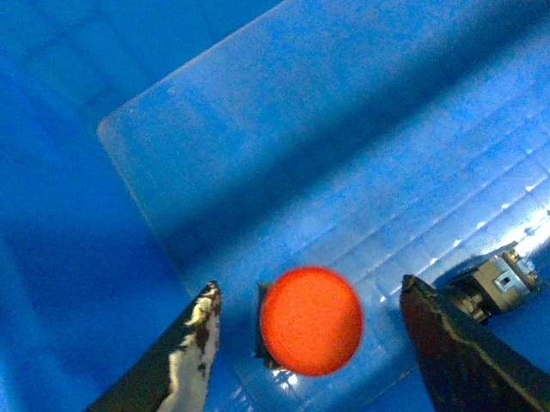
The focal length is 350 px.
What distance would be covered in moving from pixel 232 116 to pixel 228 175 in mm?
49

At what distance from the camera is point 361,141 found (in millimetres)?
264

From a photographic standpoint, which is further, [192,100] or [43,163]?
[192,100]

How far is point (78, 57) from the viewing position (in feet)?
0.74

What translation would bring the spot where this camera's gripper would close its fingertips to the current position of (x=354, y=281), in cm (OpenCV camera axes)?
(4.1, 2.3, 13.9)

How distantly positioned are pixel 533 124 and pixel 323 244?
0.18m

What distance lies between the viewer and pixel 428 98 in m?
0.27

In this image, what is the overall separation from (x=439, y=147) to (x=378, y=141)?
0.04 meters

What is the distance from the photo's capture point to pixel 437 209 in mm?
248

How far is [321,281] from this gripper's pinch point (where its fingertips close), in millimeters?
5

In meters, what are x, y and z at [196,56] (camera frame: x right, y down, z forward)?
(-0.070, -0.130, 0.282)

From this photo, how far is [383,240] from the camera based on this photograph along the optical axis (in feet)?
0.80

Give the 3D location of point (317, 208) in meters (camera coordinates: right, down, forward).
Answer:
(0.025, -0.005, 0.252)

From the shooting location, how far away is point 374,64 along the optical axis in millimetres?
277

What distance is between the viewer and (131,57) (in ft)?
0.82

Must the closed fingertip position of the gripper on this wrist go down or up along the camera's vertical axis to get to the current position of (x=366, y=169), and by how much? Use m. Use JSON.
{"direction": "up", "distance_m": 0.057}

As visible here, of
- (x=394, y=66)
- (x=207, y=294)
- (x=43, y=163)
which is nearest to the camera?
(x=207, y=294)

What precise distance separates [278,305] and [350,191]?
0.17 metres

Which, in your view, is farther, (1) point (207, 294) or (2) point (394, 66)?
(2) point (394, 66)

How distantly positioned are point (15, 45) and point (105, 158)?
8.5 centimetres

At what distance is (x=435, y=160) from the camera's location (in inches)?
10.14

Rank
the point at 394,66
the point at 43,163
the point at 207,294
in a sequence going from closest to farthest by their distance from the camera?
the point at 207,294 → the point at 43,163 → the point at 394,66

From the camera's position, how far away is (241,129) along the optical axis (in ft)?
0.89

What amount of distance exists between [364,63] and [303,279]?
23.1cm

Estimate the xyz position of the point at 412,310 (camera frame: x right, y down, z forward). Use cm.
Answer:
(3.6, 2.7, 9.8)

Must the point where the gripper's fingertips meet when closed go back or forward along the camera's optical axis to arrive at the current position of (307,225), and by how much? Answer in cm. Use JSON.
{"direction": "forward", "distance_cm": 14.9}
